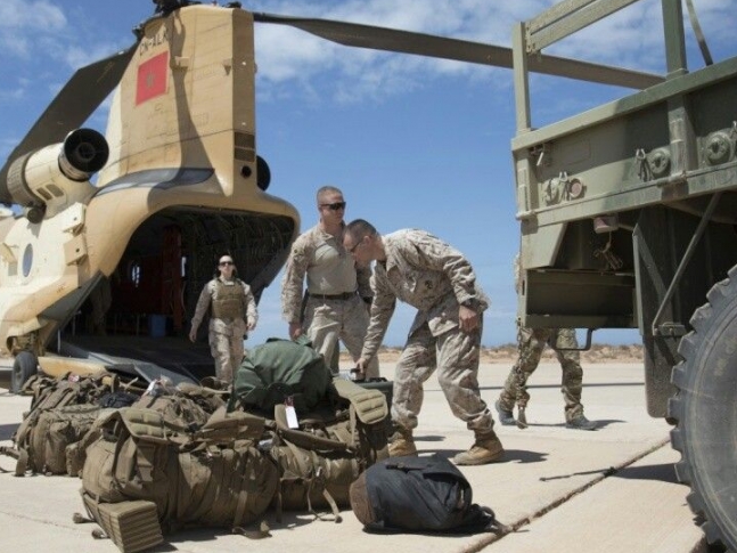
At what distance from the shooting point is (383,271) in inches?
183

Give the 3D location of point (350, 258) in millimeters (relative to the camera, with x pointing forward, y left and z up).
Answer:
(6057, 153, 149)

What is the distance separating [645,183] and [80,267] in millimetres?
7356

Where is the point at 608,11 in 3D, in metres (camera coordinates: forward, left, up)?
(3.31, -1.04, 1.15)

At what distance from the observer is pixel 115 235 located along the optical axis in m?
8.25

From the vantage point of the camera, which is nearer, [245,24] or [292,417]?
[292,417]

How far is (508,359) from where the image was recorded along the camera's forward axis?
72.7ft

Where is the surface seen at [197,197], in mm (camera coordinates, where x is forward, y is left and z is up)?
(8077, 1895, 872)

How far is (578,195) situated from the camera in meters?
3.28

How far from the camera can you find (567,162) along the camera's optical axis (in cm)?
334

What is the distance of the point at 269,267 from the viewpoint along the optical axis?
9604 mm

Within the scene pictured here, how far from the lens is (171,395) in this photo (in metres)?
4.31

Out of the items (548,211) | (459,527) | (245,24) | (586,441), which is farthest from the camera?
(245,24)

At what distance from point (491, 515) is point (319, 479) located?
75 centimetres

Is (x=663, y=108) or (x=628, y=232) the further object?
(x=628, y=232)

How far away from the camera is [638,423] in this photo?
20.7ft

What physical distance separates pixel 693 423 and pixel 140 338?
8.86 meters

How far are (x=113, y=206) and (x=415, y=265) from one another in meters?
5.06

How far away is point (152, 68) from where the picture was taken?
30.3 ft

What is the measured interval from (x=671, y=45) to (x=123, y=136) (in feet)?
26.6

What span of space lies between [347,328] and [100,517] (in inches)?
140

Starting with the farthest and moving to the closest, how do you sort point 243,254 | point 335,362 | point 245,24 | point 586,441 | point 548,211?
point 243,254 > point 245,24 > point 335,362 > point 586,441 > point 548,211

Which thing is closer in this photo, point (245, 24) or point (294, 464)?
point (294, 464)
